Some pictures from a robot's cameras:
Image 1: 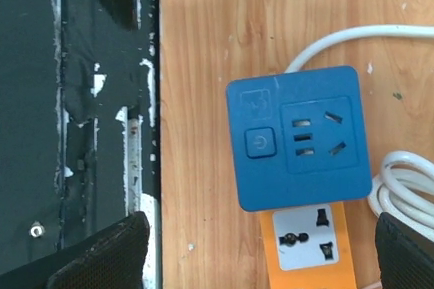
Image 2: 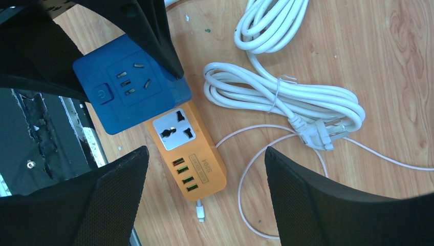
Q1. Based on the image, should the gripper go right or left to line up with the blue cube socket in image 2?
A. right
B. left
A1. B

